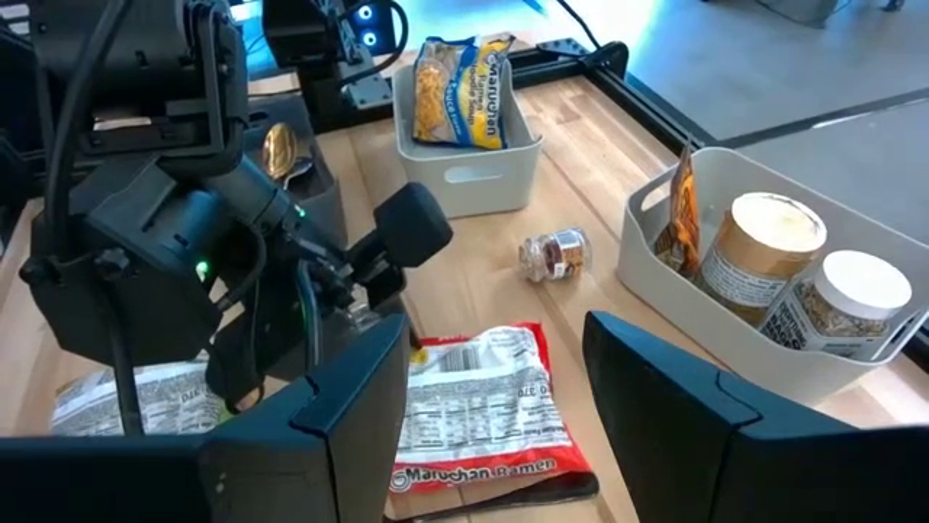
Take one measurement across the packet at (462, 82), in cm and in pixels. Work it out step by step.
True size ≈ 11.5 cm
Edge pixels: (458, 144), (465, 39)
Size in the image = √((465 − 458)² + (144 − 39)²) = 105 px
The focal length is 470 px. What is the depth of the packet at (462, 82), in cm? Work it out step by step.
Depth = focal length × true size / size in the image = 470 × 11.5 / 105 = 51.5 cm
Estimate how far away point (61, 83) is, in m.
0.196
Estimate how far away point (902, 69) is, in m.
2.307
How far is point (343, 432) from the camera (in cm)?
6.4
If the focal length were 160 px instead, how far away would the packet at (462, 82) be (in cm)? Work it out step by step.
Depth = focal length × true size / size in the image = 160 × 11.5 / 105 = 17.5 cm
